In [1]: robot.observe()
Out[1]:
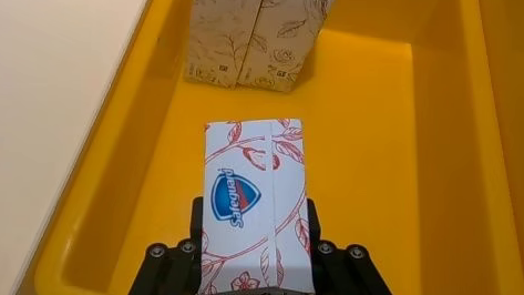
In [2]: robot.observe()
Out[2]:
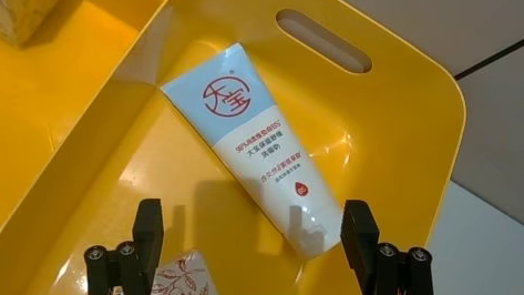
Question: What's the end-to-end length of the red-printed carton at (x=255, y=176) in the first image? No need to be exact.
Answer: 6 centimetres

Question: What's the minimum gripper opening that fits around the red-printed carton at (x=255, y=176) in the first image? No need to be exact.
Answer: 3 centimetres

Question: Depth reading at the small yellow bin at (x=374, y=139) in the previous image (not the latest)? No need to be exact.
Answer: 28 centimetres

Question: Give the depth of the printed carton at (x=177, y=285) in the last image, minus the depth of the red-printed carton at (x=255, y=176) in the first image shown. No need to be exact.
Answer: 18 centimetres

